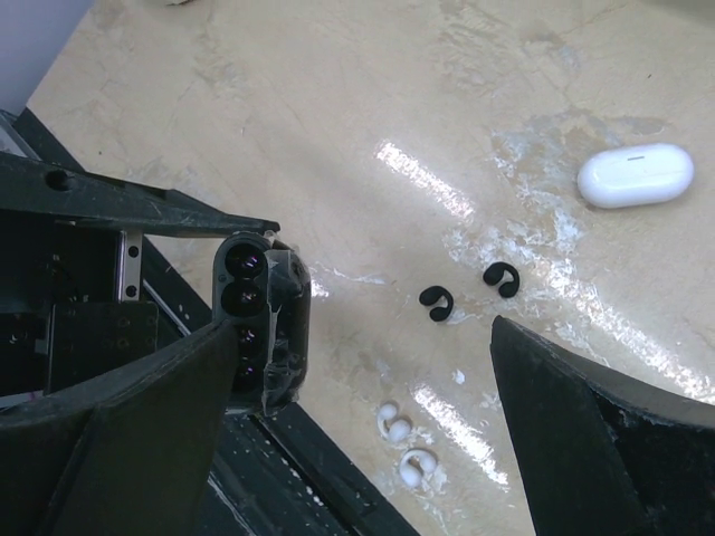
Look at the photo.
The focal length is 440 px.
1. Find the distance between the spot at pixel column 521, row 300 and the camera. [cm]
31.7 cm
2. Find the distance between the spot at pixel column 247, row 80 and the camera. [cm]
42.0 cm
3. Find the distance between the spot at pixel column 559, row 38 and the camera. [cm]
33.0 cm
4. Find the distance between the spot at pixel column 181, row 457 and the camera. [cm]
10.4 cm
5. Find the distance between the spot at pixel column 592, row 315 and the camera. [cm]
30.1 cm
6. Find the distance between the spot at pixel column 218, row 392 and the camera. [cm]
12.9 cm
